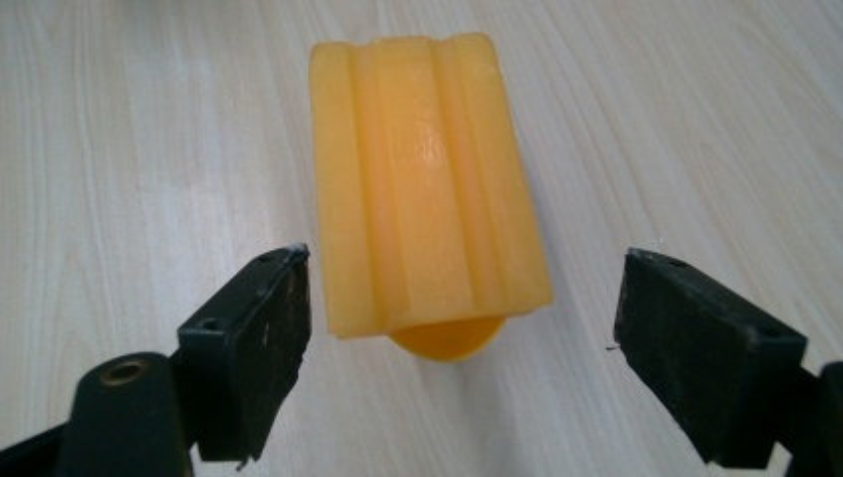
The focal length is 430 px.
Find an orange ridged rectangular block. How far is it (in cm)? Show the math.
Position in the image: (432, 243)
Edges: (318, 193), (519, 168)
Size in the image = √((519 - 318)² + (193 - 168)²) = 203 px
Real size ≈ 6.8 cm
Depth = focal length × real size / size in the image = 430 × 6.8 / 203 = 14.4 cm
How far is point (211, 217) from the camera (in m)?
0.227
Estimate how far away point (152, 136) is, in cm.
24.0
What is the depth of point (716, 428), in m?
0.070
